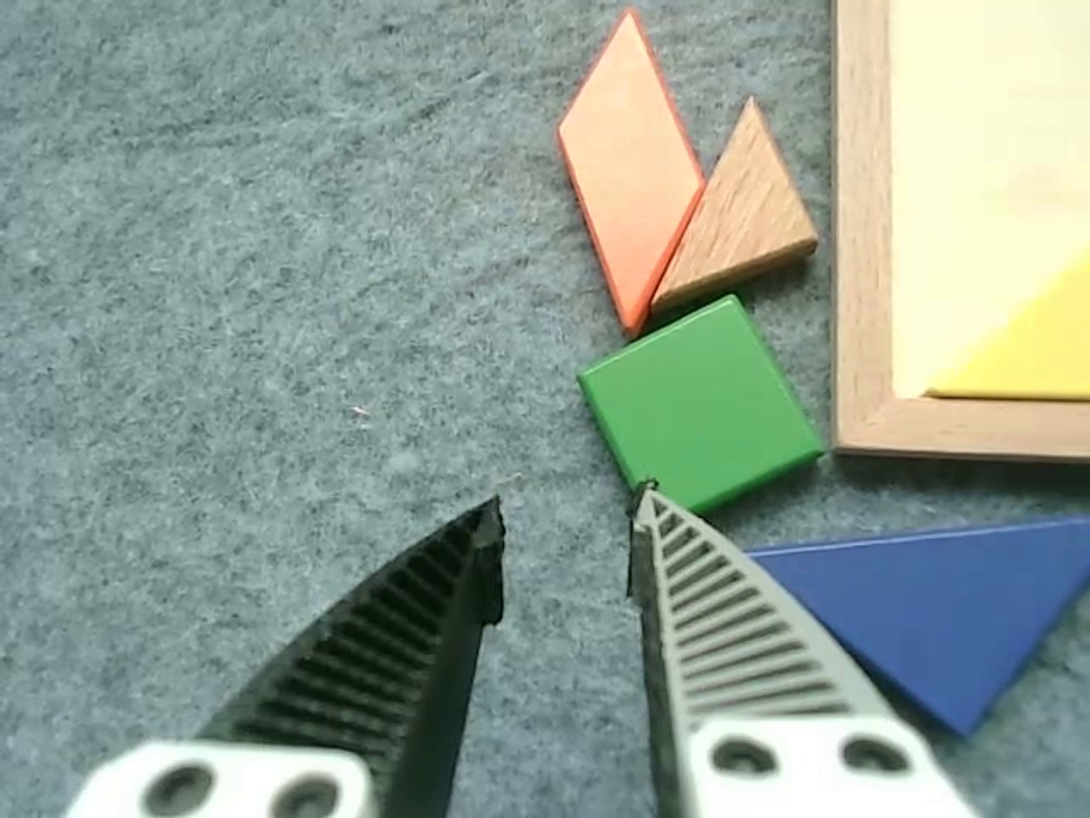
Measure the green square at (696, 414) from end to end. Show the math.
Actual size ~ 3.5 cm
Edges: (615, 455), (781, 372)
Size in pixels = sqrt((781 - 615)**2 + (455 - 372)**2) = 186 px
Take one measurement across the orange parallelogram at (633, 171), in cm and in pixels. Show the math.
Actual size ~ 2.5 cm
Edges: (577, 191), (693, 150)
Size in pixels = sqrt((693 - 577)**2 + (191 - 150)**2) = 123 px
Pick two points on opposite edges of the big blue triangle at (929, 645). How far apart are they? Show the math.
Actual size ~ 3.0 cm
Edges: (919, 533), (937, 718)
Size in pixels = sqrt((937 - 919)**2 + (718 - 533)**2) = 186 px
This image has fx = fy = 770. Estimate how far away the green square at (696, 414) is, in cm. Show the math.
Distance from the camera = focal length * actual size / size in pixels = 770 * 3.5 / 186 = 14.5 cm
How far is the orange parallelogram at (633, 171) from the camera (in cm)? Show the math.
Distance from the camera = focal length * actual size / size in pixels = 770 * 2.5 / 123 = 15.7 cm
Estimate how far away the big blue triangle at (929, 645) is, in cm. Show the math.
Distance from the camera = focal length * actual size / size in pixels = 770 * 3.0 / 186 = 12.4 cm
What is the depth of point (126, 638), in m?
0.173
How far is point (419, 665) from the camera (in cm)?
8.8
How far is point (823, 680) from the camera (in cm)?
8.1
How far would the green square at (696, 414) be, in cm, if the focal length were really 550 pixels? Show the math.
Distance from the camera = focal length * actual size / size in pixels = 550 * 3.5 / 186 = 10.3 cm
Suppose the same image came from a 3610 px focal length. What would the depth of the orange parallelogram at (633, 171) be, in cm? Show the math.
Distance from the camera = focal length * actual size / size in pixels = 3610 * 2.5 / 123 = 73.4 cm
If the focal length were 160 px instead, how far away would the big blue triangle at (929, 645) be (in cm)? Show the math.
Distance from the camera = focal length * actual size / size in pixels = 160 * 3.0 / 186 = 2.6 cm
